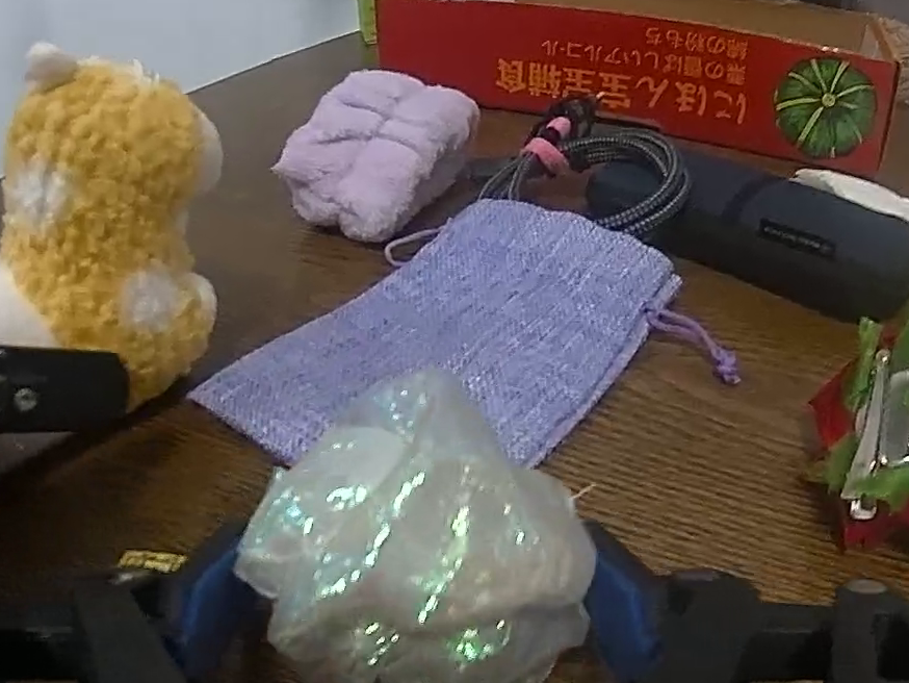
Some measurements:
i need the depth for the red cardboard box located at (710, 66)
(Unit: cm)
Roughly 38.9 cm.
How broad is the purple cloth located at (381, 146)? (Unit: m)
Around 0.069 m, I'd say.
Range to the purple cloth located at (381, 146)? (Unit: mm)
Its depth is about 303 mm.
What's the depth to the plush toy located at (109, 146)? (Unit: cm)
Around 18.0 cm.
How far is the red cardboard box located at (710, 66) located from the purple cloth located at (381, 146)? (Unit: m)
I get 0.213 m.
